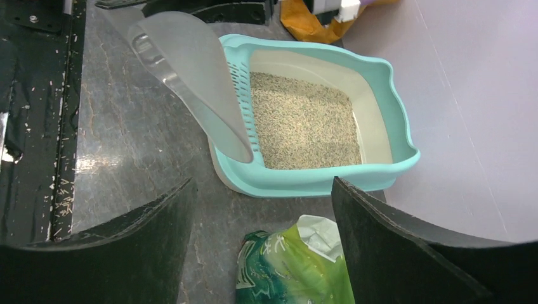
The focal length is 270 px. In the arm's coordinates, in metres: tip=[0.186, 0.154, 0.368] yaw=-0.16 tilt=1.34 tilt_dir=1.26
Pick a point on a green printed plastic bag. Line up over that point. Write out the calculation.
Green printed plastic bag: pixel (292, 270)
Spot straight below the gripper: (150, 242)
Error right in the image ≈ 0.147 m
Error up in the image ≈ -0.044 m
Image right, in the arm's axes = (cos(yaw), sin(yaw)) = (cos(-0.16), sin(-0.16)) = (0.987, -0.159)
Image up, in the arm's axes = (-sin(yaw), cos(yaw)) = (0.159, 0.987)
Move = error right * image right + error up * image up = 0.147 * (0.987, -0.159) + (-0.044) * (0.159, 0.987) = (0.138, -0.067) m
New position = tip + move = (0.186, 0.154) + (0.138, -0.067) = (0.324, 0.087) m
Distance to move = sqrt(0.138^2 + (-0.067)^2) = 0.153 m
Lined up before the move (within 0.02 m)? 0.153 >= 0.02, so no
